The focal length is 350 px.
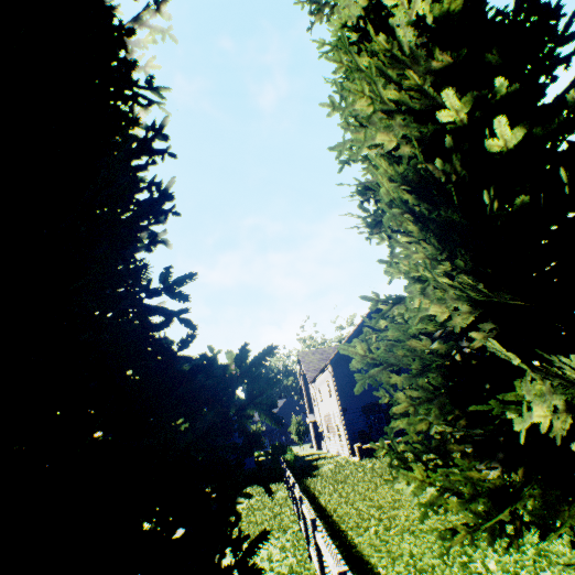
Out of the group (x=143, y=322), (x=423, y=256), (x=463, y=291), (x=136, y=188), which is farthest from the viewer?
(x=423, y=256)

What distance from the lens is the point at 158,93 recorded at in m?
5.01

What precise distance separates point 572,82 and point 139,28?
6.43 metres

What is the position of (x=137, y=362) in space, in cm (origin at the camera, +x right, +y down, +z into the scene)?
(-122, 62, 283)

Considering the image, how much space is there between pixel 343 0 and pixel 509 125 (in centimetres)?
447

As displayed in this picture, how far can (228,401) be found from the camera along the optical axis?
2668 mm

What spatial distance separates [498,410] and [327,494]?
1274 cm

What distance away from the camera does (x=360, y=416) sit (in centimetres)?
2609

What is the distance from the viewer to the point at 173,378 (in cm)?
263

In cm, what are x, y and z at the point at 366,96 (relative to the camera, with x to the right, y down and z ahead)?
(113, -274, 519)

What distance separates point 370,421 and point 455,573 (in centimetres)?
2125

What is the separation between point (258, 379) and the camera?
2.88m

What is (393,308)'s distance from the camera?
19.9 feet

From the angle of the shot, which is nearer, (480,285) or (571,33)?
(480,285)

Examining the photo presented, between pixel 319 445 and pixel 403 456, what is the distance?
120 ft

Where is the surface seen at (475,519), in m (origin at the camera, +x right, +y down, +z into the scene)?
(2.04, 2.53, 3.77)

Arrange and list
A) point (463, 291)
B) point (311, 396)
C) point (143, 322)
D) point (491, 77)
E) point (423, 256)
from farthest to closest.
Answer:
point (311, 396) → point (491, 77) → point (423, 256) → point (463, 291) → point (143, 322)

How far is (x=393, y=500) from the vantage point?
1090 centimetres

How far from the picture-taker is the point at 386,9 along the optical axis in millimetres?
6363

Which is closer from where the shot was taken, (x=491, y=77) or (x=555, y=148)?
(x=555, y=148)

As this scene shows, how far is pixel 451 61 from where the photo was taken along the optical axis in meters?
4.86

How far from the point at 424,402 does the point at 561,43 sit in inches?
184

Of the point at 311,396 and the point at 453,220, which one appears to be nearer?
the point at 453,220
